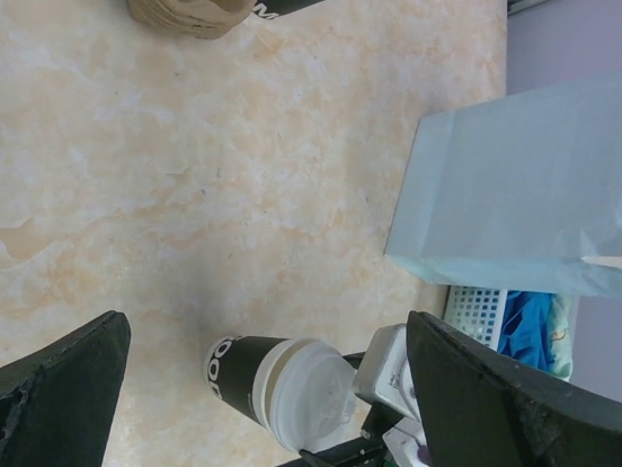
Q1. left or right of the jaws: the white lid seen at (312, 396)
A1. Right.

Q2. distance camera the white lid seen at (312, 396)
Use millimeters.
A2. Approximately 379 millimeters.

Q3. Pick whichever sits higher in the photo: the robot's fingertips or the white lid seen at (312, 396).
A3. The robot's fingertips.

